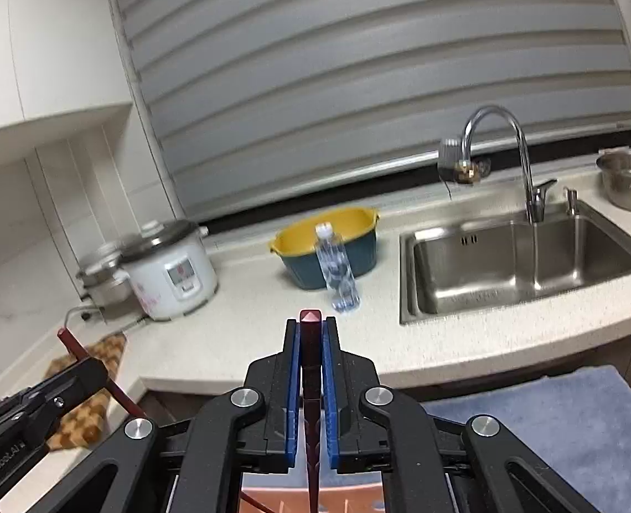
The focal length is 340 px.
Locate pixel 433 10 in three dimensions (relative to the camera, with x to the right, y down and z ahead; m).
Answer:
(0.337, -0.692, 0.745)

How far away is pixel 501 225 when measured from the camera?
0.843 meters

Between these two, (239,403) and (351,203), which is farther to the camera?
(351,203)

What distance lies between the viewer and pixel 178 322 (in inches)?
34.17

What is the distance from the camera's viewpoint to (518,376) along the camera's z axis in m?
0.449

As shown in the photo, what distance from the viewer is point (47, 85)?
64.7 centimetres

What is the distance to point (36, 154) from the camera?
862 mm

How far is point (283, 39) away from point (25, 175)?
1026mm

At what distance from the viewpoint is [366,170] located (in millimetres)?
993

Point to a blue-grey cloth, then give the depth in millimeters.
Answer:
(558,433), 315 millimeters

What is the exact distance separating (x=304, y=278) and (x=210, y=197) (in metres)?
0.546

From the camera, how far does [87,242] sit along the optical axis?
1070mm

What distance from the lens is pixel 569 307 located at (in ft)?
1.496

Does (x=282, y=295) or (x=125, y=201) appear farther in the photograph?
(x=125, y=201)

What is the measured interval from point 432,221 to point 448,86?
0.400m

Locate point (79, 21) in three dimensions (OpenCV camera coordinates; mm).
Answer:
(-780, -768, 728)

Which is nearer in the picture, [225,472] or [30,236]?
[225,472]

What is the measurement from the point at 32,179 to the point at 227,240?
0.805 metres
